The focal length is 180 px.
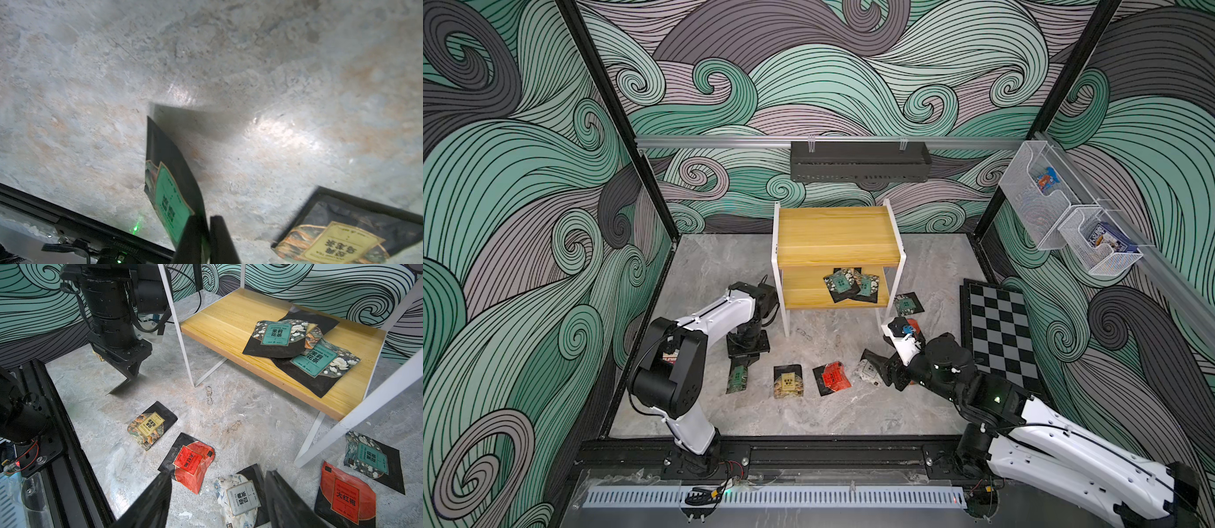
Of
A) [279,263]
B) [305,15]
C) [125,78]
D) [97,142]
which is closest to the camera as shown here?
[305,15]

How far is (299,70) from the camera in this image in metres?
0.087

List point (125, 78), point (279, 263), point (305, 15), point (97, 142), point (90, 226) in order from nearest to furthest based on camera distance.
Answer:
point (305, 15) < point (125, 78) < point (97, 142) < point (279, 263) < point (90, 226)

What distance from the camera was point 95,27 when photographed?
0.307ft

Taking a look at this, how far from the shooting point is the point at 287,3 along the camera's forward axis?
7.4cm

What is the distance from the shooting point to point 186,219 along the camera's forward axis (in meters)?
0.094

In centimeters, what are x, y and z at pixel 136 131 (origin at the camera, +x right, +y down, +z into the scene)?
(-5.5, 0.0, 12.9)

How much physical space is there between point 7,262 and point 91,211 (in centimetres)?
37.7

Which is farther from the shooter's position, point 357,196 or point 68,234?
point 68,234

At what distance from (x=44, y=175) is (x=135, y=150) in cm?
13.6

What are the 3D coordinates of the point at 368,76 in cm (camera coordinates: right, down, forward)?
(7.2, -2.4, 8.3)

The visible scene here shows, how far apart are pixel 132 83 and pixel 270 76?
0.081 metres

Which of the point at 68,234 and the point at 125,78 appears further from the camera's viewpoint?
the point at 68,234

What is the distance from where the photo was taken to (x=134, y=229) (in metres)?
0.214

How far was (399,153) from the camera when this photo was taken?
10.1 centimetres

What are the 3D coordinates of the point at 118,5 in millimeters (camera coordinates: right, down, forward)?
(-47, -60, 86)

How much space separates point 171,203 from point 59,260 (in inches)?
15.58

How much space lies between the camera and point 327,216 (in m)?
0.137

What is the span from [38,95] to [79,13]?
78 mm

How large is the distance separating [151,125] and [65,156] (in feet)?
0.352

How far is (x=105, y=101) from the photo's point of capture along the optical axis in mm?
120

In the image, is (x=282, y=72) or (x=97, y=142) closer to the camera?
(x=282, y=72)

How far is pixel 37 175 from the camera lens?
19.4 centimetres
